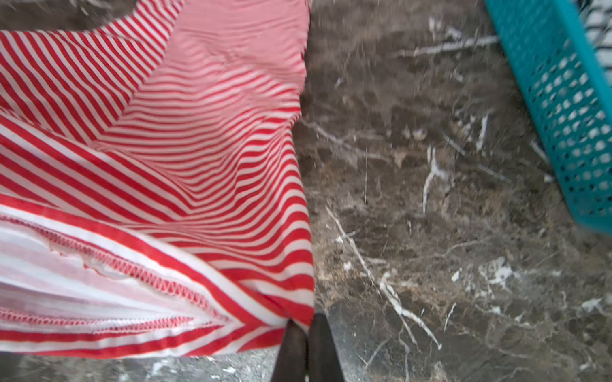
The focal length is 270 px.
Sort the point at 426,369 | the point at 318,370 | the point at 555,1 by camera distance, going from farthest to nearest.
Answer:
the point at 426,369, the point at 555,1, the point at 318,370

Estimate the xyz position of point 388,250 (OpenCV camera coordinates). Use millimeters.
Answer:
(88, 59, 294)

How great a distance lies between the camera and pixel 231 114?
0.291m

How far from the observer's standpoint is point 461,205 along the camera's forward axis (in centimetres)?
29.7

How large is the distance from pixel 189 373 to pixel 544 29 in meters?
0.465

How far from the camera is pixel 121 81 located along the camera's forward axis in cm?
30.0

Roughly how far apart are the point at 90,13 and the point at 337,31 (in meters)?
0.322

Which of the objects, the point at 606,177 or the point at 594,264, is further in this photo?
the point at 594,264

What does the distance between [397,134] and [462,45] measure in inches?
5.34

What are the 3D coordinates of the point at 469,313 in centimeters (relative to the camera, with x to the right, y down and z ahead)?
(16.7, 11.7, 28.4)

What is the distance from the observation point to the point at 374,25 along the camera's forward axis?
32.8 cm

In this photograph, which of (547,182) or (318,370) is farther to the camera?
(547,182)

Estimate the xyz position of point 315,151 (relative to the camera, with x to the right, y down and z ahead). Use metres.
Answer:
(0.011, -0.042, 0.311)

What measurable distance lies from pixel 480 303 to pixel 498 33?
29.0 cm

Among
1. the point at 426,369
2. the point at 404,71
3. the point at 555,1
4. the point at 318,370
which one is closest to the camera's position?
the point at 318,370

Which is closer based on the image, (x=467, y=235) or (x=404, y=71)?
(x=467, y=235)

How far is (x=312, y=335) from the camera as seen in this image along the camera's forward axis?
8.4 cm

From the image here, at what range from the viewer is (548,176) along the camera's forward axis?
0.297 metres

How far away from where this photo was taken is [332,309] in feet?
0.949

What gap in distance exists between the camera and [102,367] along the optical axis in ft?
0.957

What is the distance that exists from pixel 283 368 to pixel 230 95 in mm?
276

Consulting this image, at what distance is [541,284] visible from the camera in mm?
284

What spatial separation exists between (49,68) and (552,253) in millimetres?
559
